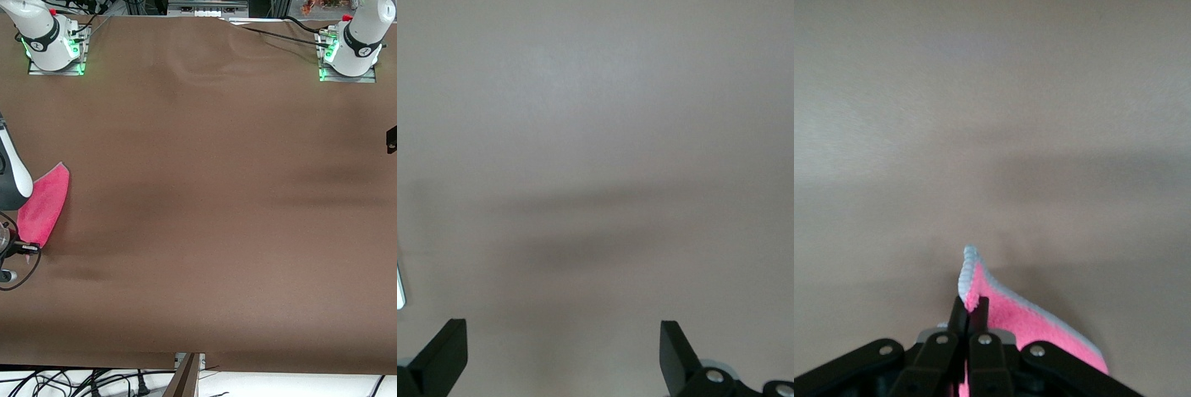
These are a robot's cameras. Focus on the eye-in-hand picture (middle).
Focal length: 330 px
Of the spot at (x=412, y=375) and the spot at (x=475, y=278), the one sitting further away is the spot at (x=475, y=278).
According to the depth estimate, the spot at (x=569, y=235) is 0.556 metres from the camera.
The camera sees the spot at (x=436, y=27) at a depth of 0.476 metres.
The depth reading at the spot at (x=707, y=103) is 0.517 metres.
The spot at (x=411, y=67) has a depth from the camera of 0.487 metres.
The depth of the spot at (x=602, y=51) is 0.493 metres.
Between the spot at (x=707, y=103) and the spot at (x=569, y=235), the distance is 0.306 metres.
